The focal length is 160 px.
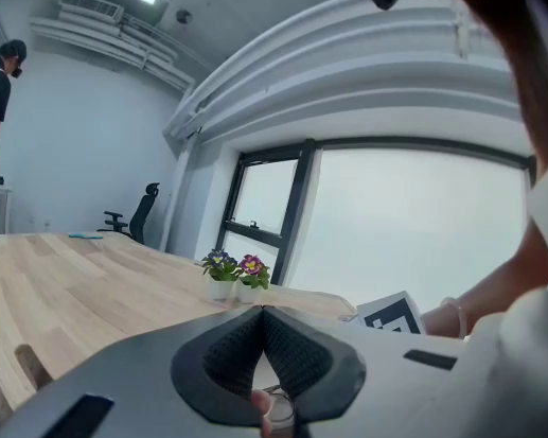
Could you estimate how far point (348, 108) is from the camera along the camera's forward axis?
33.62 inches

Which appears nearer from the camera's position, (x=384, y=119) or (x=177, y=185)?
(x=384, y=119)

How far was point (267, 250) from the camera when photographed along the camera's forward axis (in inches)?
55.34

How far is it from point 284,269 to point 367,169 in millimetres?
976

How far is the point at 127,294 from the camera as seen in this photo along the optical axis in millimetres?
276

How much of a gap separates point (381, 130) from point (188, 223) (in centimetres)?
210.9

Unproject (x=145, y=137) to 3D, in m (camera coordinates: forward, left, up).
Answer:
(1.751, 1.789, 1.214)

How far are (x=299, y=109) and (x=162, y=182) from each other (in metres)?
2.119

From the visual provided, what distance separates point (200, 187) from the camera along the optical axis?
1.794m

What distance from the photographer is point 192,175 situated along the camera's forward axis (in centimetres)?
205.1

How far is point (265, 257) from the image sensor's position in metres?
1.408

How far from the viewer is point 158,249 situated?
185.9cm

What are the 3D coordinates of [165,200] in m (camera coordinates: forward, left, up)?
(2.140, 1.651, 0.303)

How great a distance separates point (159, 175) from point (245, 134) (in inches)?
60.64

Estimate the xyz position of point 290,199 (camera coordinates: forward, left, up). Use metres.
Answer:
(1.288, -0.137, 0.154)

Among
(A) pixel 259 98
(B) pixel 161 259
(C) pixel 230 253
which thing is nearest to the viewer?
(B) pixel 161 259

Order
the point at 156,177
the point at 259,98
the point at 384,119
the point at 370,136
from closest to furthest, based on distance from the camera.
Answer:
the point at 384,119
the point at 370,136
the point at 259,98
the point at 156,177

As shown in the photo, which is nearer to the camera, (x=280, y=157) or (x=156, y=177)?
(x=280, y=157)

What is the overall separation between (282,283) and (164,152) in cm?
242.9

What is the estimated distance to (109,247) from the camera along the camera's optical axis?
18.81 inches

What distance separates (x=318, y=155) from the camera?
51.13 inches

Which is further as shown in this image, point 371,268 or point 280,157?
point 280,157

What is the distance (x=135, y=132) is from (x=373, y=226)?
2.930m
